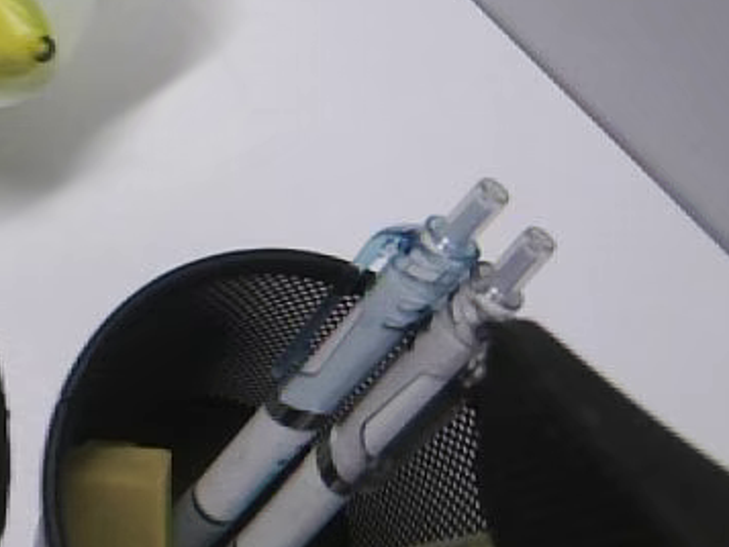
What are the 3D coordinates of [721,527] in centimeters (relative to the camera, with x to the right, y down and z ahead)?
(2.7, 1.9, 8.3)

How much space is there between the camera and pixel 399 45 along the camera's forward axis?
1.043 feet

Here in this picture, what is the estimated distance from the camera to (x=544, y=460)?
0.105 m

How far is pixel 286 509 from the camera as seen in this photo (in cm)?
18.0

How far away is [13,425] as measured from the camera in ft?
0.791

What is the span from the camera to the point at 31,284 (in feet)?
0.828

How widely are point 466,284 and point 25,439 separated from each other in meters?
0.138

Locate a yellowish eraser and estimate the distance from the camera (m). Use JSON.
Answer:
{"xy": [117, 523], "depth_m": 0.188}

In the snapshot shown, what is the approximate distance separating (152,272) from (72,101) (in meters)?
0.055

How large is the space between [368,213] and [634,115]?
0.101m

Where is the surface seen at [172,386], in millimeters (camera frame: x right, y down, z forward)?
(-45, 27, 234)

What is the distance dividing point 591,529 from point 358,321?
0.069 meters

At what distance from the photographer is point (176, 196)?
274mm

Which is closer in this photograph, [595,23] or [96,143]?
[96,143]

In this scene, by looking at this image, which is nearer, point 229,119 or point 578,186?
point 229,119

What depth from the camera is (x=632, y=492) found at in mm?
87

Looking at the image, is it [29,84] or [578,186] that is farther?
[578,186]

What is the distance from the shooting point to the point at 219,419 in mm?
250
